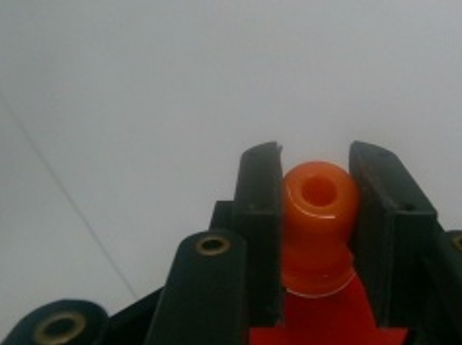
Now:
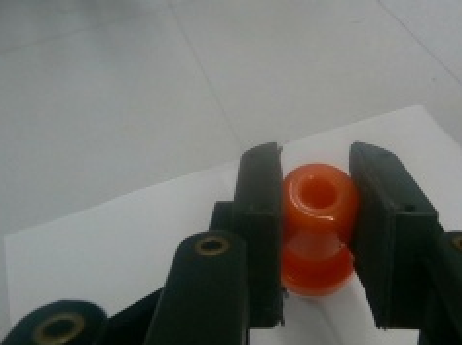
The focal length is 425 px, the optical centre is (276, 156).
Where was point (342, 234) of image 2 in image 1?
on the gripper
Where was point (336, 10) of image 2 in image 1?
[10, 220]
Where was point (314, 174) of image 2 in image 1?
moved
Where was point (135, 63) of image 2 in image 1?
out of view
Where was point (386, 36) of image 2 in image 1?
[61, 244]
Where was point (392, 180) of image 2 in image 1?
on the gripper
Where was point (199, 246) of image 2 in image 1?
on the gripper
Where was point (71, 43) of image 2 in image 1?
out of view
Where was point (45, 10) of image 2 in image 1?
out of view
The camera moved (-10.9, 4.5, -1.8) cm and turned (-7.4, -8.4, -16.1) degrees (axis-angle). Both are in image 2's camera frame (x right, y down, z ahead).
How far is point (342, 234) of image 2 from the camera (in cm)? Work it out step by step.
Match in image 1: it moves with the camera, so can't triangulate
Depth by eye ≈ 9.1 cm
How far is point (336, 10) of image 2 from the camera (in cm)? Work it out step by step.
Match in image 1: (10, 220)
Lens distortion: small
Corrected for the turn = (10, 220) rotated by (7.4, 8.4, 16.1) degrees = (90, 101)
Parallax in x = 90 - 336 = -246 px
Pixels from centre = 90 - 276 = -186 px
Depth = (focal length × move right - pixels from centre × move ahead) / parallax = (425 × (-10.9) - (-186) × (-1.8)) / (-246) = (-4632.5 - 334.8) / (-246) = -4967.3 / (-246) = 20.2 cm
